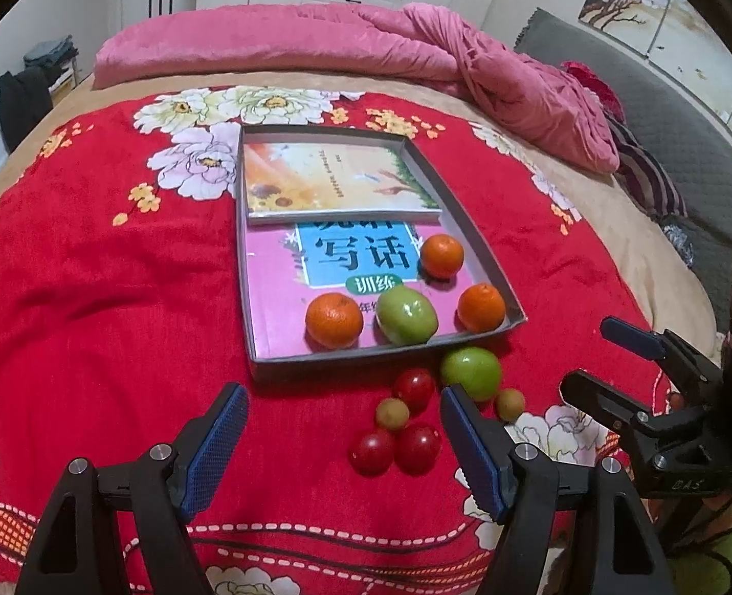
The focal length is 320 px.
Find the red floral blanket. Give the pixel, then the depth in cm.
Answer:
[97,312], 18.9 cm

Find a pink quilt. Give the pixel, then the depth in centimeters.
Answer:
(353, 51), 56.7 centimeters

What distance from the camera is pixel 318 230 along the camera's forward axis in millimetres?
284

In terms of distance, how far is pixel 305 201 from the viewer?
287mm

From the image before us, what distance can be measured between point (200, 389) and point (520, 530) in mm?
193

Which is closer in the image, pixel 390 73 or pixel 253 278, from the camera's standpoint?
pixel 253 278

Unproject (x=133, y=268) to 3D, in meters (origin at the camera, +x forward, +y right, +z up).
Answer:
(0.212, -0.194, 0.026)

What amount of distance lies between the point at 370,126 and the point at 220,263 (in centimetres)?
32.4

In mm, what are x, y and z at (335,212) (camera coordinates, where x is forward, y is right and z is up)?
(288, -28, 80)

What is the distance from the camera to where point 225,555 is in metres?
0.127

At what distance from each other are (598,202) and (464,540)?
751 millimetres

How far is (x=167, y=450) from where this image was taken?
0.218 ft

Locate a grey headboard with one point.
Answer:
[661,107]

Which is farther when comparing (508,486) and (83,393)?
(83,393)

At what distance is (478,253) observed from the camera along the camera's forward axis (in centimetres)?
30.6

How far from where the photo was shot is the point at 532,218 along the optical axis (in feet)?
1.315

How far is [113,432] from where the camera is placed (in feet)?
0.461

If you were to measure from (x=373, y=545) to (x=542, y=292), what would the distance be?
1.011 feet

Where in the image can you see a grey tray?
[476,240]

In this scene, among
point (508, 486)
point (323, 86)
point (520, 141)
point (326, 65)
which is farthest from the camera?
point (520, 141)

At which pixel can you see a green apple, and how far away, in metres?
(407, 314), 0.215 metres

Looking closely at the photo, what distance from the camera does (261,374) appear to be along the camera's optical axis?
18.6 cm
